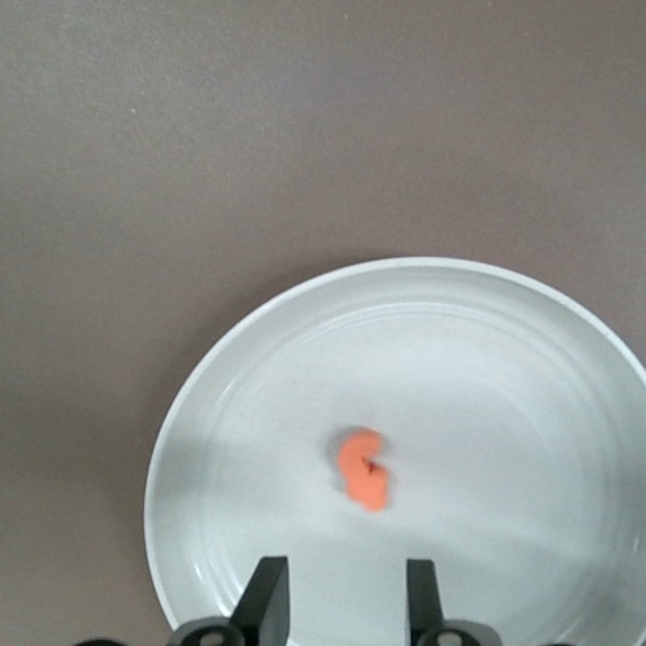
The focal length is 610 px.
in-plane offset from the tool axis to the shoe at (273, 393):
Shoe not visible
